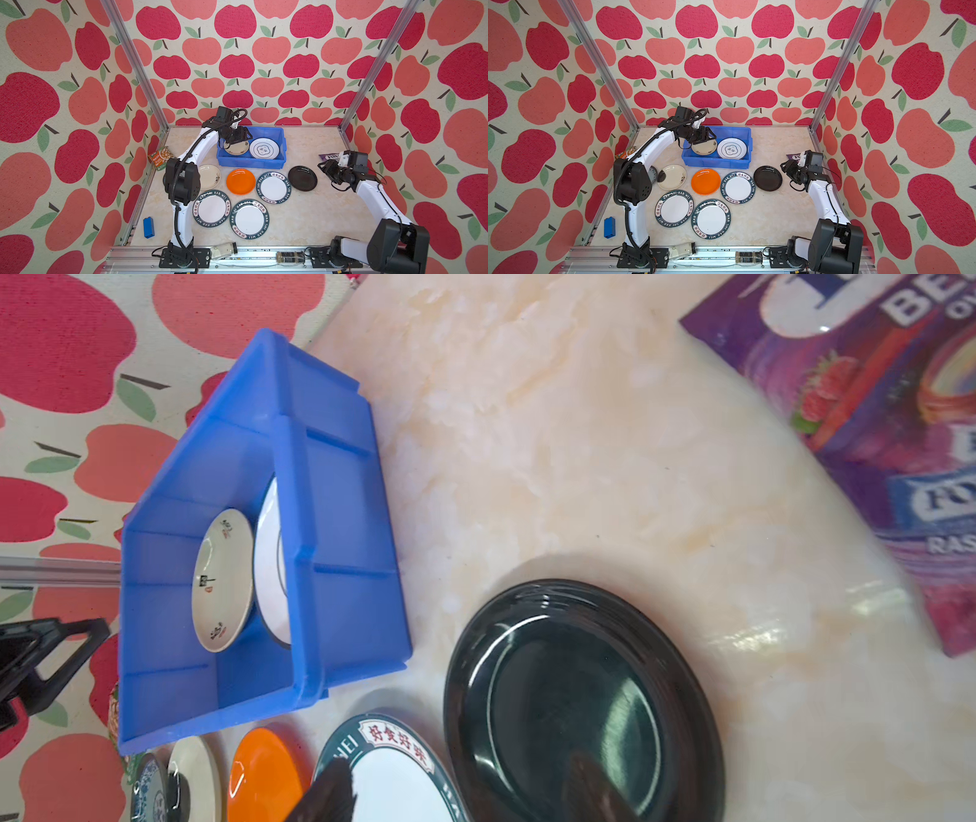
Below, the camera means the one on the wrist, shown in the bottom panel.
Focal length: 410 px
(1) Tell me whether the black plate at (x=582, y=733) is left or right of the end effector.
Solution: Right
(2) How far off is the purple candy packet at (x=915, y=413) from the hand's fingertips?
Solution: 179 mm
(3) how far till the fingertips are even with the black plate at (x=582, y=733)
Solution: 92 mm
